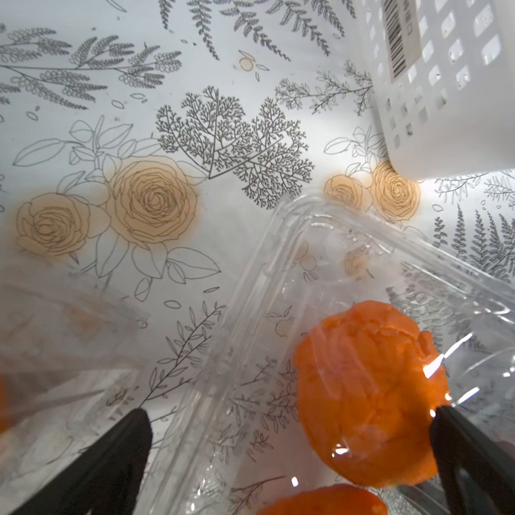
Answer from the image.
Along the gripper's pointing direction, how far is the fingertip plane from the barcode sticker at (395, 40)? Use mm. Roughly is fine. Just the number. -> 116
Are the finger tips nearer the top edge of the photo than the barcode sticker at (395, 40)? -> no
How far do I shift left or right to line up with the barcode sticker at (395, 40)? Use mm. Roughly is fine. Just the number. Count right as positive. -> 55
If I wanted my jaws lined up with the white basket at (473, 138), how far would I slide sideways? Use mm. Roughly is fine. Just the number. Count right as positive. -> 76
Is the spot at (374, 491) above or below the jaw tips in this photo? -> below
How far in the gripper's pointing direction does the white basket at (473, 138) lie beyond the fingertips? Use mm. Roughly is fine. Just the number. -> 64
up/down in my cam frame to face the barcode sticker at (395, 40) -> up
